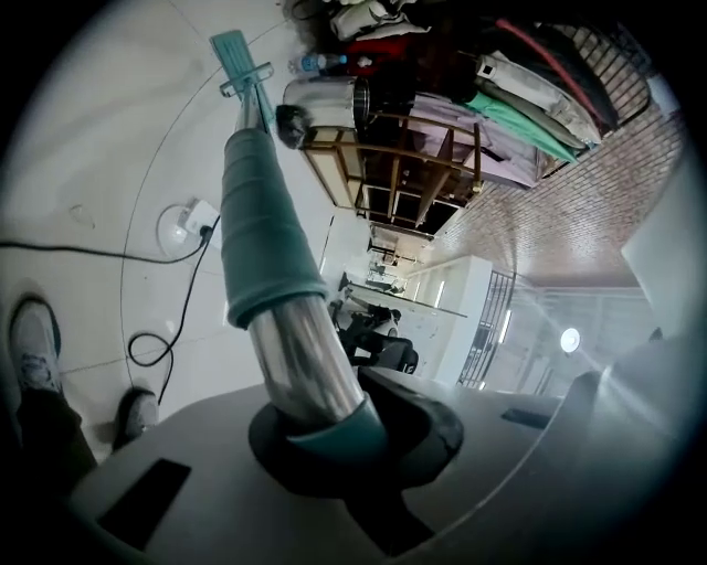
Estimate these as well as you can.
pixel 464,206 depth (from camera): 111.2 cm.
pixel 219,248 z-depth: 41.3 cm.
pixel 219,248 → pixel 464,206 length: 154.3 cm.
